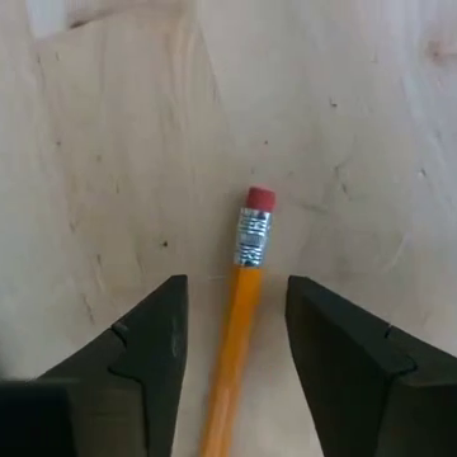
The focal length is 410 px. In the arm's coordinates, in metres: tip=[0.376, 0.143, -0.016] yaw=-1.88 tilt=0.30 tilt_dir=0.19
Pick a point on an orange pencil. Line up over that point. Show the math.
Orange pencil: pixel (254, 215)
Where the gripper would land: (246, 295)
Offset right in the picture ≈ 0.002 m
Offset up in the picture ≈ 0.022 m
Picture right, in the arm's axes = (cos(yaw), sin(yaw)) = (cos(-1.88), sin(-1.88)) = (-0.304, -0.953)
Picture up, in the arm's axes = (-sin(yaw), cos(yaw)) = (0.953, -0.304)
Move = offset right × picture right + offset up × picture up = 0.002 × (-0.304, -0.953) + 0.022 × (0.953, -0.304) = (0.020, -0.009) m
New position = tip + move = (0.376, 0.143) + (0.020, -0.009) = (0.396, 0.134) m
Length of the move = √(0.020² + (-0.009)²) = 0.022 m
Lined up already (within 0.02 m)? 0.022 ≥ 0.02, so no
